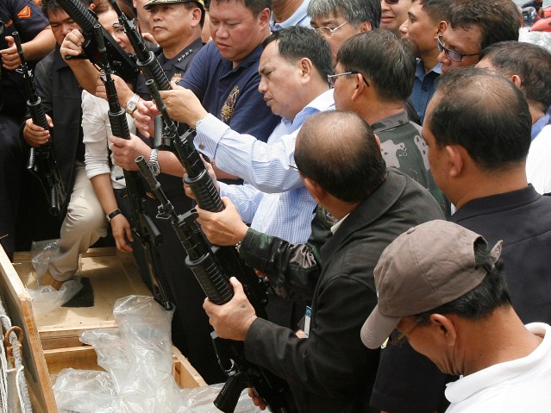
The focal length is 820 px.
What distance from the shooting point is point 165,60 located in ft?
13.9

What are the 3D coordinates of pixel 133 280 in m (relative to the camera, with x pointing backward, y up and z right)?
(-4.56, -0.41, -0.79)

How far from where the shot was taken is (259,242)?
264cm

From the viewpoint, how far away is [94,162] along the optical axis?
4365mm

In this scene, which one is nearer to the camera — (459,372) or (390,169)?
(459,372)

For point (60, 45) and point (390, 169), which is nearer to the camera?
point (390, 169)

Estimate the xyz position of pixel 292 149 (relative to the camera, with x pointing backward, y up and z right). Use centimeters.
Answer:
(-295, 20, 6)

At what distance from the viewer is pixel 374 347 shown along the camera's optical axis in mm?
1850

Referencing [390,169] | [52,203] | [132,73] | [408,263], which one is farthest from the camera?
[52,203]

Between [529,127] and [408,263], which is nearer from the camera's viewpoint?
[408,263]

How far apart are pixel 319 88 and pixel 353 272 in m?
1.11

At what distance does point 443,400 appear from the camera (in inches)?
80.5

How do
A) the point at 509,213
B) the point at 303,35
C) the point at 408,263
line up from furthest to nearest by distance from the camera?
1. the point at 303,35
2. the point at 509,213
3. the point at 408,263

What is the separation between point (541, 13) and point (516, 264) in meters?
15.9

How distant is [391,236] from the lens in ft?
7.26

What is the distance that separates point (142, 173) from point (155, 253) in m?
1.22

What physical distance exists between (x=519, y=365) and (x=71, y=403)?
7.39ft

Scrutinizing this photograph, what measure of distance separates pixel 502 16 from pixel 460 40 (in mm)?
181

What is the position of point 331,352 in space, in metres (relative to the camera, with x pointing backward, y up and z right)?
(-2.24, -0.39, 0.15)

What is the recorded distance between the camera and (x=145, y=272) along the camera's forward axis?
429cm

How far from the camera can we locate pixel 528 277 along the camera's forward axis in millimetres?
2048

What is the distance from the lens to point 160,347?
3.73 meters

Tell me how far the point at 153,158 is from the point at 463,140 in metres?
1.34
